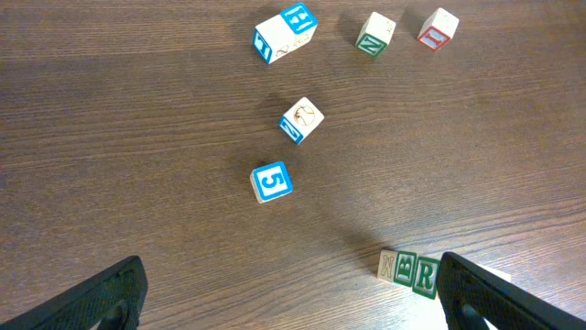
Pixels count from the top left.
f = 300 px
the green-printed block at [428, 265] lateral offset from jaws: right by 11.1 centimeters
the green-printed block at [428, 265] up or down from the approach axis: down
